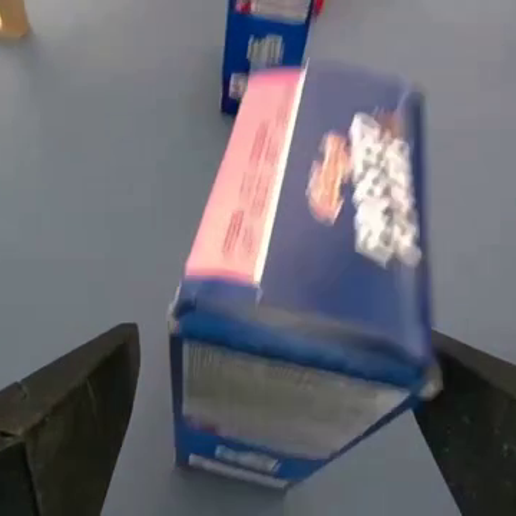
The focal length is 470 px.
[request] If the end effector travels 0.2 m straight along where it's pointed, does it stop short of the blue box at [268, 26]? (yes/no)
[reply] no
